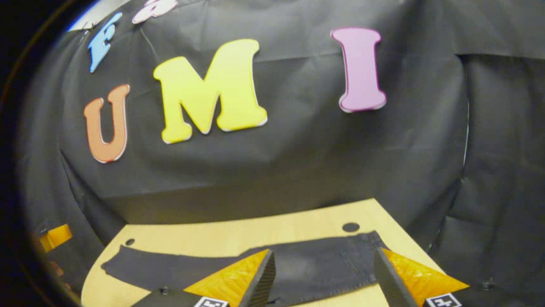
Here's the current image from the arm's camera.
How far back from the lens is pixel (351, 75)? 57.5 cm.
How far back from the lens is the jeans at (310, 271)? 39.2 cm.
How far back from the lens is pixel (236, 293)? 8.3 cm.
How far back from the lens is pixel (366, 181)? 66.8 cm.
How far back from the lens is pixel (153, 109)? 62.4 cm.
How far back from the lens is pixel (222, 247)? 56.3 cm.
Pixel (163, 93) is how far from the camera? 61.5 cm.
What distance is pixel (457, 110) from the camera at? 53.7 cm.
